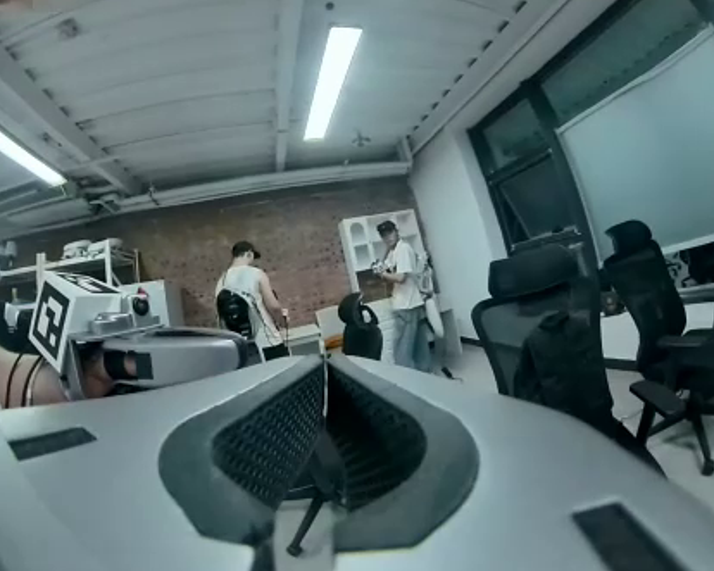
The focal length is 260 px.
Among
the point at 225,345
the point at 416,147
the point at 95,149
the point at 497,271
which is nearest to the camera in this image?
the point at 225,345

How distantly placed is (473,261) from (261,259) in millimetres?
2562

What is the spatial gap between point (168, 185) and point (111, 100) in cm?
169.5

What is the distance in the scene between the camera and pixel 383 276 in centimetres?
253.1

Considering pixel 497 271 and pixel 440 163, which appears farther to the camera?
pixel 440 163

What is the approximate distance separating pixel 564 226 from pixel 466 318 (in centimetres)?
158.8

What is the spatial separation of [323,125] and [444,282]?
8.479ft

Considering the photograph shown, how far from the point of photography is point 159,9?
0.720m

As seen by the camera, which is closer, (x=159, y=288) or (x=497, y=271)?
(x=497, y=271)

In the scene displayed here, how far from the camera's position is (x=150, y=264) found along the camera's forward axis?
8.806 feet

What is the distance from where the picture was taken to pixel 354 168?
3048 millimetres

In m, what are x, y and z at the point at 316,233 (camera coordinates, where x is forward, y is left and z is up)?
(3.347, 0.527, 0.669)

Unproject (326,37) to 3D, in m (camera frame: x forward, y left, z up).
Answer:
(1.054, 0.136, 1.378)

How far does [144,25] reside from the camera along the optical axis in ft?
2.520

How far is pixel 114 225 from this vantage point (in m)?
2.511

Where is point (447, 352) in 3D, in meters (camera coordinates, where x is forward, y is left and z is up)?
(3.234, -1.110, -0.843)

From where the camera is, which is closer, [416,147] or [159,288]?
[159,288]

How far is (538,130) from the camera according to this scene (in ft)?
6.899

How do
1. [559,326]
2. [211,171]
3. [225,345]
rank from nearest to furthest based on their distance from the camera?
1. [225,345]
2. [559,326]
3. [211,171]

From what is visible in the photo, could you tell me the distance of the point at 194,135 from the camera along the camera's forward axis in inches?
80.70

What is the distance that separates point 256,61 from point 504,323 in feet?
7.480

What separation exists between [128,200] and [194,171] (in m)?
0.901

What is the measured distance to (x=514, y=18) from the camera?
1329 mm
